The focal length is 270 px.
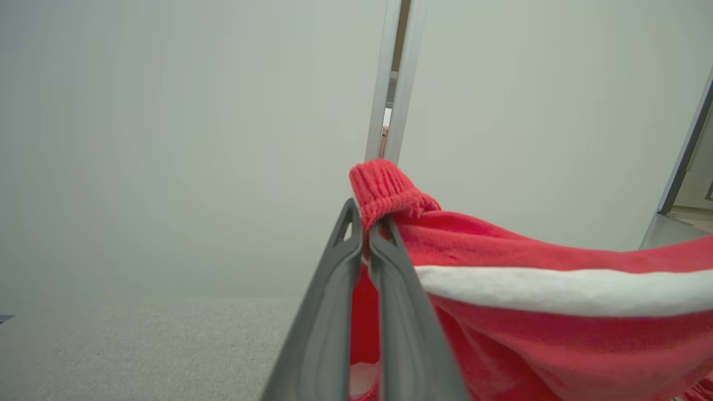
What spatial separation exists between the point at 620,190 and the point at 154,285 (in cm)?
135.7

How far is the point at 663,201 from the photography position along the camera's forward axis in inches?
34.59

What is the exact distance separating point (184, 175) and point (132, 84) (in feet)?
0.68

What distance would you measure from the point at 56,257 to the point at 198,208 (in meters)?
0.36

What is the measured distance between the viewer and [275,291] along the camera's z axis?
0.72m

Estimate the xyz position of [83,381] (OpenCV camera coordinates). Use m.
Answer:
(-0.279, 0.195, 0.252)

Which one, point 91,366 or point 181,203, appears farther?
point 181,203

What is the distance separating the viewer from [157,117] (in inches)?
21.98

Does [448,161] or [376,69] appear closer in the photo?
[376,69]

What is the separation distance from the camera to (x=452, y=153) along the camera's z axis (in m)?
0.69

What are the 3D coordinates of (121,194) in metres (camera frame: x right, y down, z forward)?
(-0.530, 0.009, 0.589)

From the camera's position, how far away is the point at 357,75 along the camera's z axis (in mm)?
604

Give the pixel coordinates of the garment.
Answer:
(501, 289)

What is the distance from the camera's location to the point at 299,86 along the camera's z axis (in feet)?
1.94

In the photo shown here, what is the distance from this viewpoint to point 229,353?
12.39 inches

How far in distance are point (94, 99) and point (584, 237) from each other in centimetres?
133.5

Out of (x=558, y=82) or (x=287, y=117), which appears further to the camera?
(x=558, y=82)

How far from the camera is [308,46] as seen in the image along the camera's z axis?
57.0 centimetres
